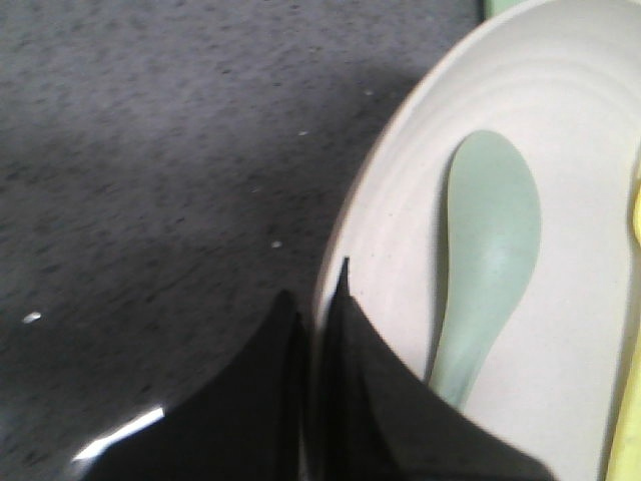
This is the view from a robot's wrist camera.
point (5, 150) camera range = 7.3 inches.
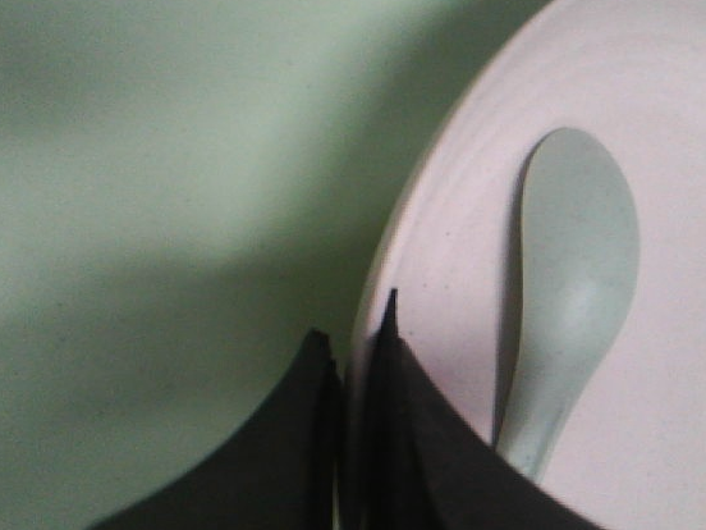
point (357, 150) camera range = 6.7 inches.
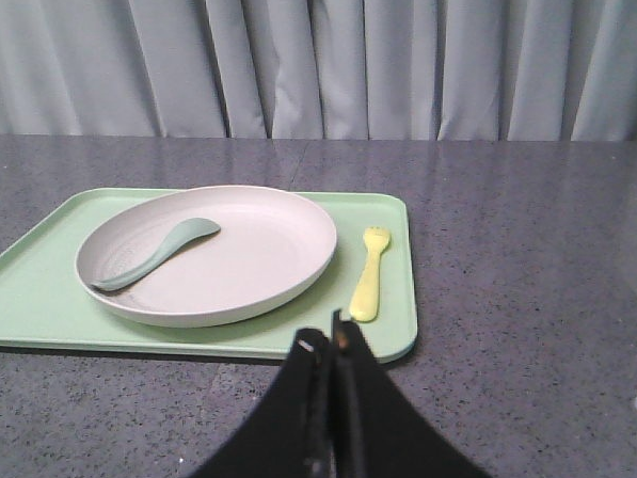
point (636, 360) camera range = 14.6 inches.
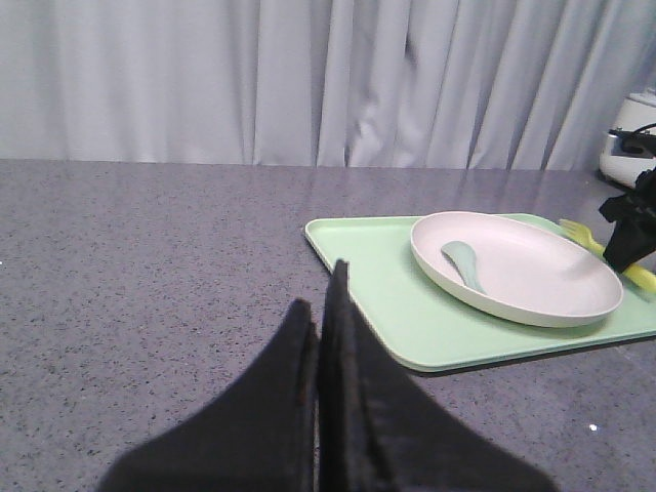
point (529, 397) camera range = 15.7 inches.
